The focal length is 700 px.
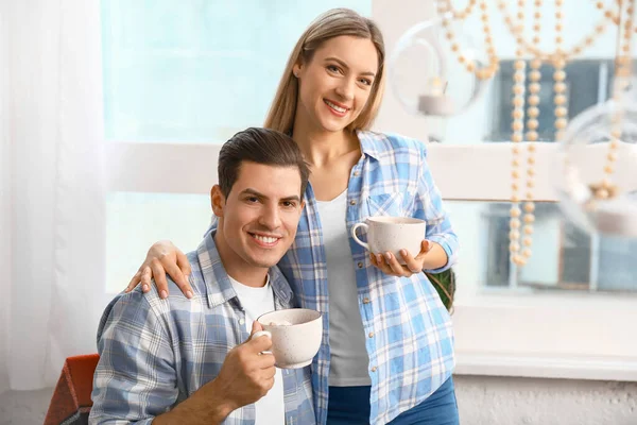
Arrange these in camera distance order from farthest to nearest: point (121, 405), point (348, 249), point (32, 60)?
point (32, 60), point (348, 249), point (121, 405)

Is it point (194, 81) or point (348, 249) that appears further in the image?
point (194, 81)

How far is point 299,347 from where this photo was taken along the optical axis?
3.43ft

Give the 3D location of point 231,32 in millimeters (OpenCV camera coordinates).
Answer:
(-256, -533, 2086)

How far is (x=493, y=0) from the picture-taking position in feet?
6.34

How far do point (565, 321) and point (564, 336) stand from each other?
1.7 inches

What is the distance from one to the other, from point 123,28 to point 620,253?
1633 millimetres

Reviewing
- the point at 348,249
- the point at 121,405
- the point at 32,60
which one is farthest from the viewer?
the point at 32,60

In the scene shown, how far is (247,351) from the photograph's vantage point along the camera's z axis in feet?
3.37

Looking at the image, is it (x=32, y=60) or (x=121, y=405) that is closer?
(x=121, y=405)

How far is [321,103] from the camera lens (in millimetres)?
1346

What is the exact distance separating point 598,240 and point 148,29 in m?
1.49

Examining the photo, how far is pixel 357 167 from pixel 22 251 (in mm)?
1050

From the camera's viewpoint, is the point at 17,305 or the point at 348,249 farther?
the point at 17,305

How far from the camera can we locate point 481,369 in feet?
6.48

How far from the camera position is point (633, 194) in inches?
24.2

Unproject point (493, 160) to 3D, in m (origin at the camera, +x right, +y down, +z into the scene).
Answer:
(0.50, -0.15, 2.00)

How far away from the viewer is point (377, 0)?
6.47ft

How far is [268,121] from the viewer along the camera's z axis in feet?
4.93

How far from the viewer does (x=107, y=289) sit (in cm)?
220

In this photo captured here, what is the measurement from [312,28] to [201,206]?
942 millimetres

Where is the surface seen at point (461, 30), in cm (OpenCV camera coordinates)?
(16, -20, 78)

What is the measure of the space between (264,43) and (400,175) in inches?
32.4
